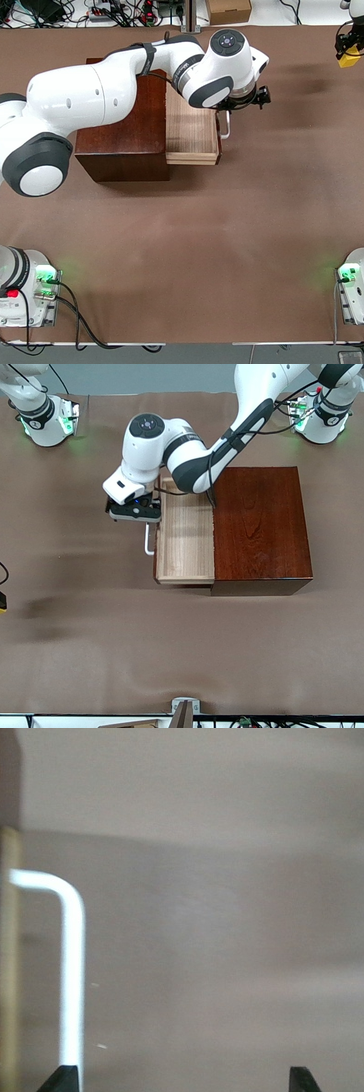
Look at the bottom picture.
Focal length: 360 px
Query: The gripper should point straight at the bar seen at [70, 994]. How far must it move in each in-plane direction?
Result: 11.0 centimetres to the left and 1.1 centimetres up in the gripper's own frame.
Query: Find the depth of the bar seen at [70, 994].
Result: Approximately 31.4 centimetres.
